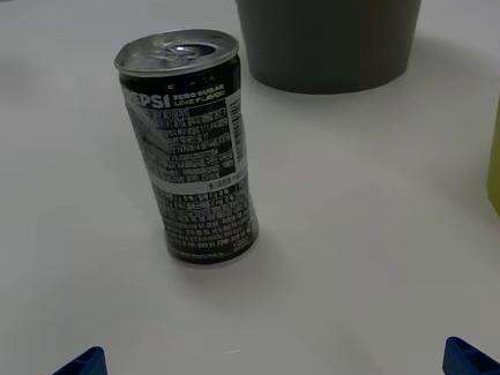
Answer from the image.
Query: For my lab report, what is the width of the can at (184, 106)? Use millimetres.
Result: 45 mm.
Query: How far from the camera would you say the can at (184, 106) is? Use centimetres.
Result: 18 cm.
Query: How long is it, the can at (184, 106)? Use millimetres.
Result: 110 mm.
